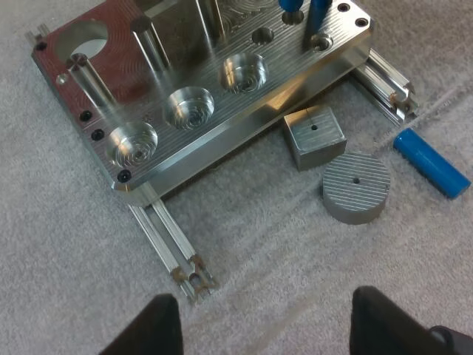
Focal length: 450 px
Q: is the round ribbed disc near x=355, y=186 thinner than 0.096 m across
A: Yes.
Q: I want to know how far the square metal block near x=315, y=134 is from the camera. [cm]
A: The camera is 35.7 cm from the square metal block near x=315, y=134.
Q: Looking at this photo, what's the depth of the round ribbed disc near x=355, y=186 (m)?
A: Somewhere near 0.334 m.
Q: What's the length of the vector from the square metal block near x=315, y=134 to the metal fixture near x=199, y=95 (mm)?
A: approx 96 mm
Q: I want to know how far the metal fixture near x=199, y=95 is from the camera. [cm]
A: 35.6 cm or so.
